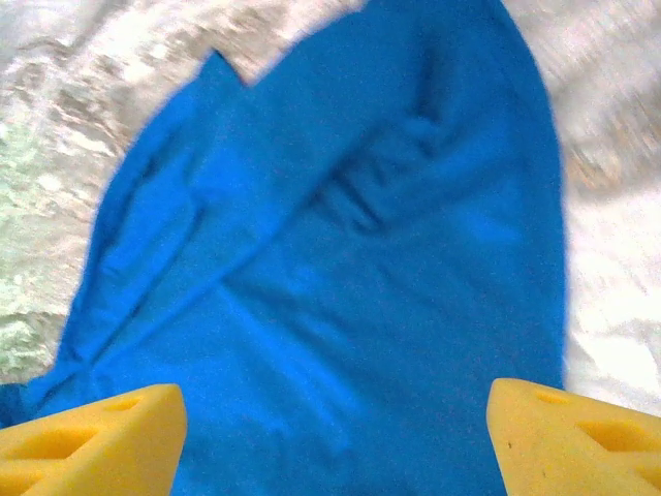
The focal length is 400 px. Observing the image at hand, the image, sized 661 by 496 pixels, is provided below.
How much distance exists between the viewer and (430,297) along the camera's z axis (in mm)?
244

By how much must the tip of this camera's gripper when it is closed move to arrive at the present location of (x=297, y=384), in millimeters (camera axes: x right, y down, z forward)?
(-25, 59, 187)

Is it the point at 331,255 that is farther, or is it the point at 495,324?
the point at 331,255

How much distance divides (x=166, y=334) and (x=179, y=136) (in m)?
0.16

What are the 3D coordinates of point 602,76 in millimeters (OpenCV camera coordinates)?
(142, -90, 210)

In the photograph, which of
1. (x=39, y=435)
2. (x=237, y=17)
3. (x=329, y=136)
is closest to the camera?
(x=39, y=435)

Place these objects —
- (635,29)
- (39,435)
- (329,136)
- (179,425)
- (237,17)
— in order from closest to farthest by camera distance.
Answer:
(39,435) < (179,425) < (635,29) < (329,136) < (237,17)

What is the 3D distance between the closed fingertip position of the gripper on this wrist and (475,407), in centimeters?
16.9

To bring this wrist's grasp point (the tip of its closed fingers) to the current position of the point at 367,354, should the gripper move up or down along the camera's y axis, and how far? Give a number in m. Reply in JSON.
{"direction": "down", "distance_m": 0.033}

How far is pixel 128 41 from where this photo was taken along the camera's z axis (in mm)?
365

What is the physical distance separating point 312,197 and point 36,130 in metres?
0.34

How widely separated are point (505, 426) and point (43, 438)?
0.09 m

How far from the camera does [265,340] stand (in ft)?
0.95

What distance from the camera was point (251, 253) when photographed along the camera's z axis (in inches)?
11.70

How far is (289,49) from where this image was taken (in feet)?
0.90

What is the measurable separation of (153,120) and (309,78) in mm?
143

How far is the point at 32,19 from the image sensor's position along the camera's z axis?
0.43m

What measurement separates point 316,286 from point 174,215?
13.9 centimetres

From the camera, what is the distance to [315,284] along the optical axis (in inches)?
10.84

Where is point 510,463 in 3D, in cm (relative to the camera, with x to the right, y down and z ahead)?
(3.8, 4.5, 8.5)

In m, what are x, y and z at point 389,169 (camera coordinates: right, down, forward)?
(0.037, -0.050, 0.256)

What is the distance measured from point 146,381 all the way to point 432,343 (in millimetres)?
242

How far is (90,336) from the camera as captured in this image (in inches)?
13.73

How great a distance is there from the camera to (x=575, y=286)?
213 millimetres

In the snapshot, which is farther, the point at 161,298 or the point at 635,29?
the point at 161,298

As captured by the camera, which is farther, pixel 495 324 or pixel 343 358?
pixel 343 358

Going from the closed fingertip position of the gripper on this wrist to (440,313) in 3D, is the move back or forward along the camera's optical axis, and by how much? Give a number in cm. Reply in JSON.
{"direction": "forward", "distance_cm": 14.8}
